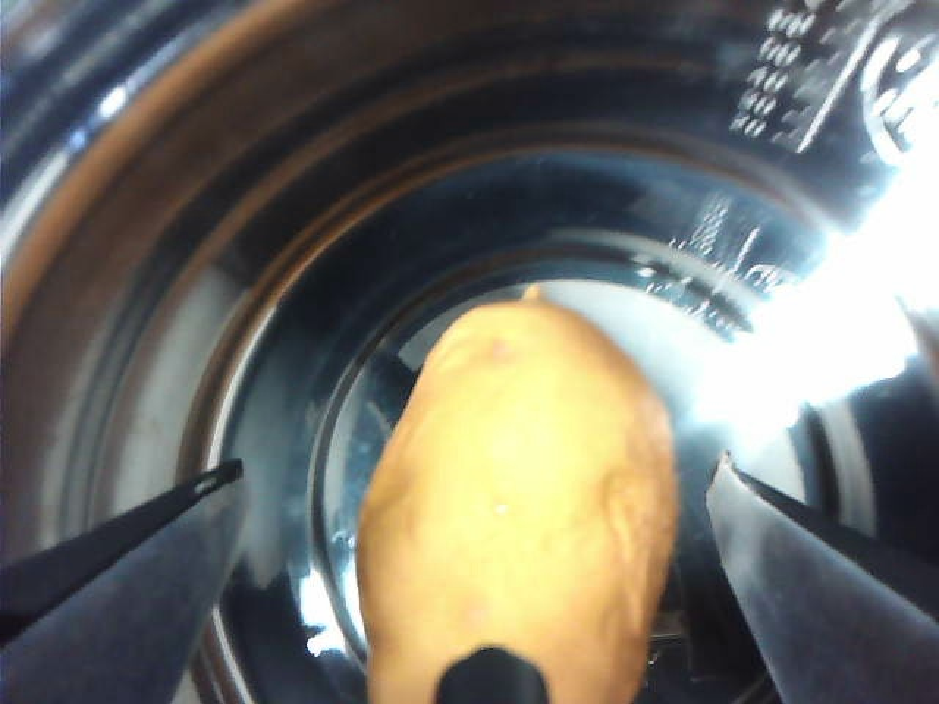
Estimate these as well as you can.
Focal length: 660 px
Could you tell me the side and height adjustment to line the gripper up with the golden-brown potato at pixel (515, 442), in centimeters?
right: 0.6 centimeters, up: 1.8 centimeters
